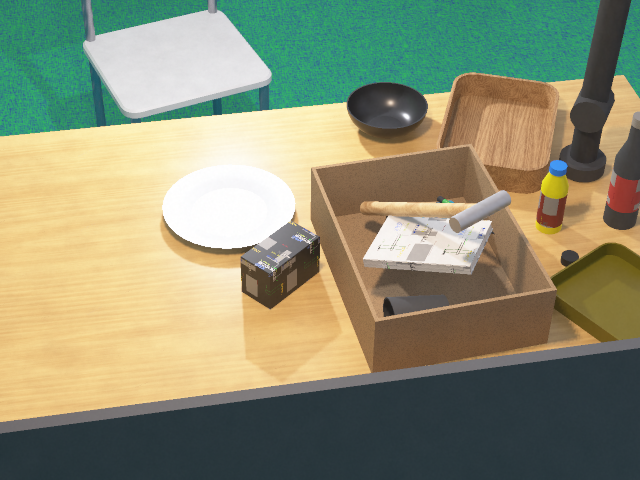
The bin seen at (503, 127): how much farther than the box seen at (280, 264)? (in m) Roughly is fine.
Answer: 0.4 meters.
Of the two, point (353, 1) and the plate seen at (228, 206), which one is farther back?
Answer: Point (353, 1).
So how far is the plate seen at (228, 206) from the box seen at (280, 264)? (in m) Roughly is fine.
Answer: 0.3 meters.
Is point (260, 273) or is point (80, 34) the farther one from the camera?
Answer: Point (80, 34).
Tell me the distance between the camera and the book seen at (427, 245). (in m) Roughly is fine.
Answer: 2.1 meters.
